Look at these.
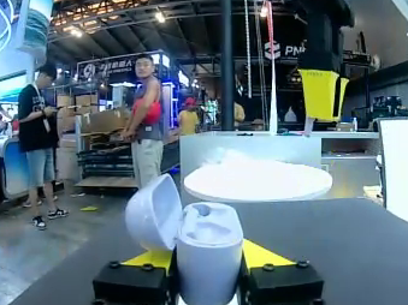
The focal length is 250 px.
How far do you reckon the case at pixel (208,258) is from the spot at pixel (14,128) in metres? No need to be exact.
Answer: 3.5
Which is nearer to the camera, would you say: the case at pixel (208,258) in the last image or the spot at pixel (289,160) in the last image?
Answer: case at pixel (208,258) in the last image
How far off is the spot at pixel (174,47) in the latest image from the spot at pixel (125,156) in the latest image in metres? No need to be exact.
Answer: 3.8
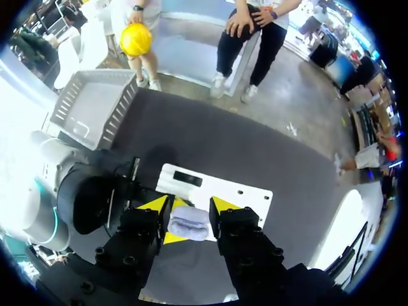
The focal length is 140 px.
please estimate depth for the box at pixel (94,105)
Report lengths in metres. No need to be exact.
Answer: 0.4
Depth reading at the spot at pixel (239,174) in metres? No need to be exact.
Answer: 0.3
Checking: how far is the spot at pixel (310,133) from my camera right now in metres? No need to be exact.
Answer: 1.1
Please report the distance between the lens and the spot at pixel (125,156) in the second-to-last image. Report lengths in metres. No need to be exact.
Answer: 3.1
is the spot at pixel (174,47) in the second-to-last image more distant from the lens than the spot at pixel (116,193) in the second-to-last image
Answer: yep
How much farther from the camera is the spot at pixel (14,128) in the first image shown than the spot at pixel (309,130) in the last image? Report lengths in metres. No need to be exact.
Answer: 1.5
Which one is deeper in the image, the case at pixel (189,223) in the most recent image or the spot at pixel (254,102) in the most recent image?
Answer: spot at pixel (254,102) in the most recent image
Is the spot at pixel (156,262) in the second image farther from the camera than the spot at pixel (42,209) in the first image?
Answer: nope
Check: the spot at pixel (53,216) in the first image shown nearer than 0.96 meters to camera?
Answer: nope
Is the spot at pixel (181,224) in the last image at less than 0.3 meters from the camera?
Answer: yep
